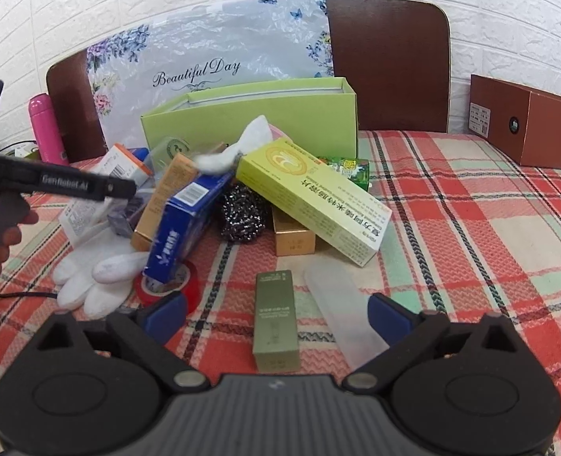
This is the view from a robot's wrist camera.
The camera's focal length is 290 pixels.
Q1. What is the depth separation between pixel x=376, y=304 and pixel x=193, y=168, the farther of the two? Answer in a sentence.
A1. In this image, pixel x=193, y=168 is behind pixel x=376, y=304 by roughly 3.7 in.

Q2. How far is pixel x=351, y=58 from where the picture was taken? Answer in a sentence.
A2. The picture puts pixel x=351, y=58 at a depth of 16.3 in.

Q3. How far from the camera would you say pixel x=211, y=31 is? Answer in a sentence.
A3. The depth at pixel x=211, y=31 is 16.0 in.

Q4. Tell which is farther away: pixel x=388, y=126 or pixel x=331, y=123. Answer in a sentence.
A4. Seen from the camera, of pixel x=388, y=126 and pixel x=331, y=123 the further one is pixel x=388, y=126.

